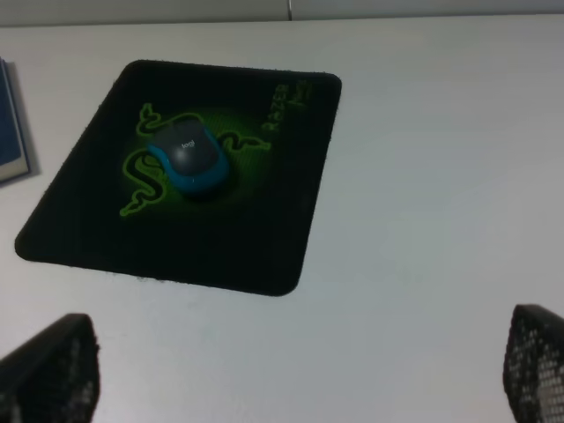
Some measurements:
> Estimate the camera's range to point (486, 158). (in m)
0.487 meters
> Estimate the camera's range to the mouse seen at (186, 159). (in m)
0.464 meters
> Estimate the camera's range to point (145, 264). (in m)
0.441 meters
> Estimate the camera's range to point (97, 24). (in m)
0.666 meters
